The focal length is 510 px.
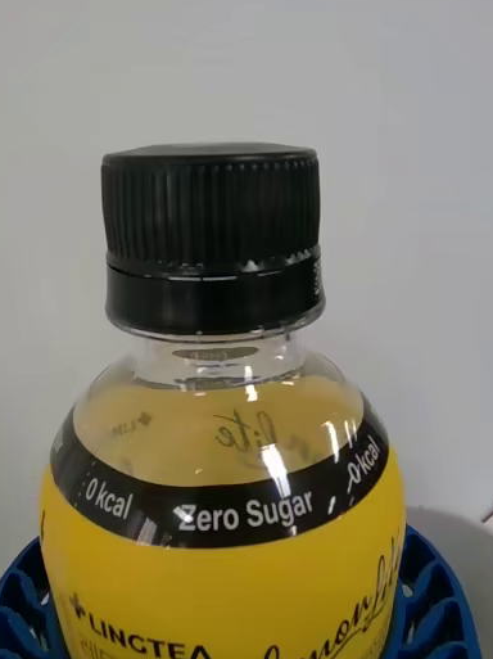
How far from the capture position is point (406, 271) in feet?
1.21

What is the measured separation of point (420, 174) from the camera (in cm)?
34.4

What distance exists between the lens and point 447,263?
39.0 centimetres

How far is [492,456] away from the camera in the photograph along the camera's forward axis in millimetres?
579

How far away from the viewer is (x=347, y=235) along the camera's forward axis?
33.1 cm

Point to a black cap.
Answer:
(209, 237)
